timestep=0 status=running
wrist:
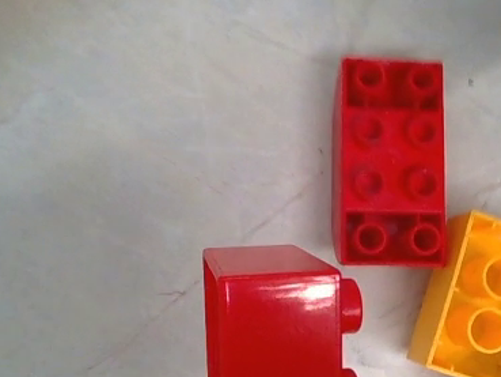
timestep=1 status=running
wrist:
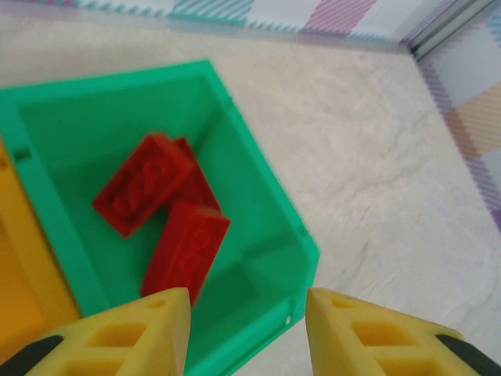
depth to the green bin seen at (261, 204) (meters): 0.192
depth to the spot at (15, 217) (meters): 0.125
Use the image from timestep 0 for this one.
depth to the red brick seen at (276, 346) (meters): 0.081
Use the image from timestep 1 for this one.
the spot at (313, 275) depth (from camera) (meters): 0.186
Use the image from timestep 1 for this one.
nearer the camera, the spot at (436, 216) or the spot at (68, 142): spot at (68, 142)
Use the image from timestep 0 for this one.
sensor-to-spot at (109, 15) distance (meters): 0.187
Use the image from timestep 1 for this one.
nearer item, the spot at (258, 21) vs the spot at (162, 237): spot at (162, 237)
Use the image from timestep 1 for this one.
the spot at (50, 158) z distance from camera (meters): 0.186
